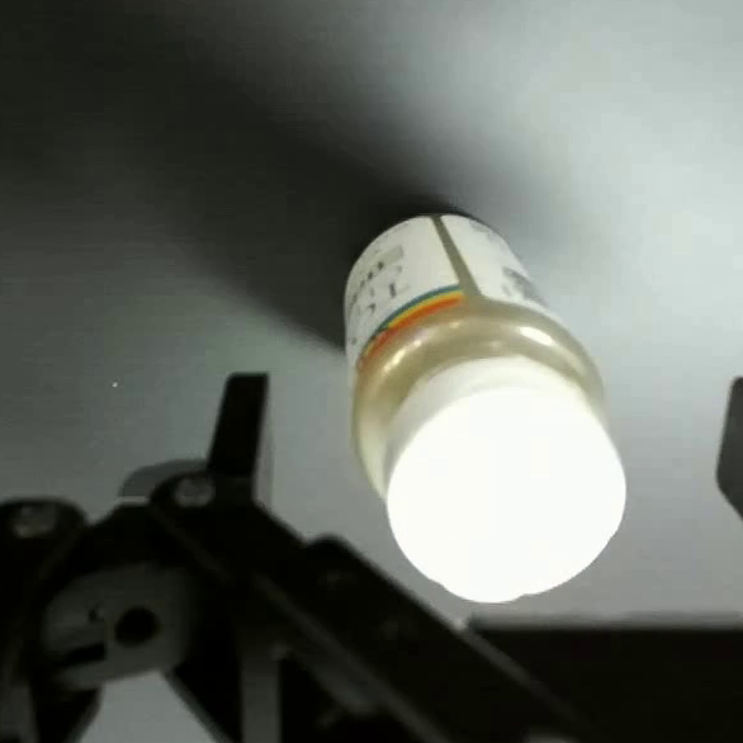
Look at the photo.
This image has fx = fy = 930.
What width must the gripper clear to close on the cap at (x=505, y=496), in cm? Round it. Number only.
4
